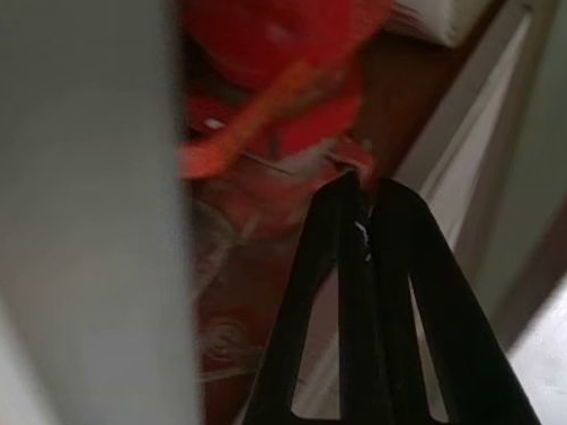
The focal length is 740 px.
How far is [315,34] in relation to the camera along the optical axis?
0.32 m

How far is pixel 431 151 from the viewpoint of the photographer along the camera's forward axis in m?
0.48

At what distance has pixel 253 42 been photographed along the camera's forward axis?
1.061 ft

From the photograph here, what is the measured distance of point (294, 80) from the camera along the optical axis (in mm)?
336
